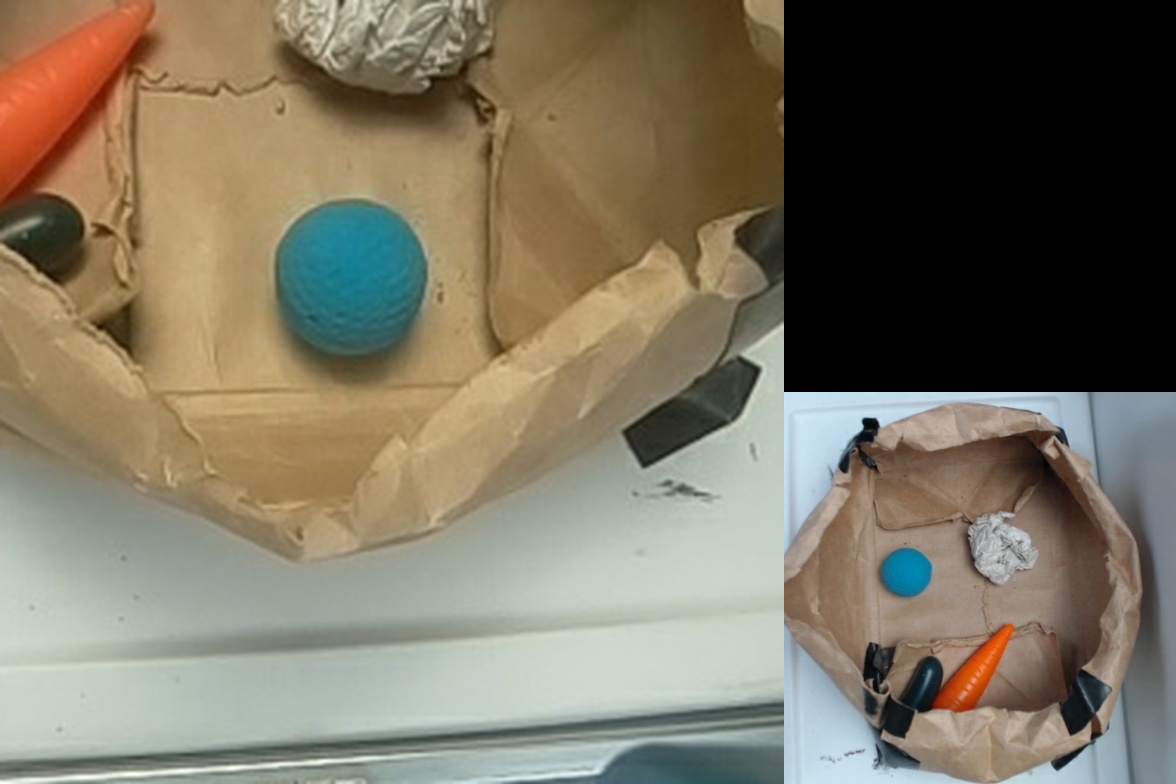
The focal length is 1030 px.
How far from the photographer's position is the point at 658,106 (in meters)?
0.319

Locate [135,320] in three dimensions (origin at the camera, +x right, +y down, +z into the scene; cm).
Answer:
(-7.0, -2.1, 28.3)

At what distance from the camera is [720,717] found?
30.2 cm

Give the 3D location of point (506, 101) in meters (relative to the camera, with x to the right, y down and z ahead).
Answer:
(0.033, -0.083, 0.313)

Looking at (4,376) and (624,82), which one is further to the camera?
(624,82)

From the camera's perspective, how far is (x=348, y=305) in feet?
0.886

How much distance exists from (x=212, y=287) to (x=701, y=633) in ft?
0.550

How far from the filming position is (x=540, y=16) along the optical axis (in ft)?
1.036

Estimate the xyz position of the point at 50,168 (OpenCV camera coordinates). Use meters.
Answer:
(-0.095, -0.065, 0.284)

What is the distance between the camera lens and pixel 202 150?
29.5 cm

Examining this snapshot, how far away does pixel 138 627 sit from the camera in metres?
0.270

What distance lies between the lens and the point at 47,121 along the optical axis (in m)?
0.279

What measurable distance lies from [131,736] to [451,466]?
0.476 ft

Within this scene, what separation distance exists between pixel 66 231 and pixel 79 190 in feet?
0.068

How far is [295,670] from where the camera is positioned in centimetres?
27.7

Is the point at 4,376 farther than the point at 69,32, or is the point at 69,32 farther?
the point at 69,32

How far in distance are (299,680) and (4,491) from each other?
9.7cm

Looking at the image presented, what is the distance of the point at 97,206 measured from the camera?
285 mm

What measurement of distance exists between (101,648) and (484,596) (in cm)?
10.7

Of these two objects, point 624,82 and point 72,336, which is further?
point 624,82

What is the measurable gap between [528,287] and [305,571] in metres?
0.102
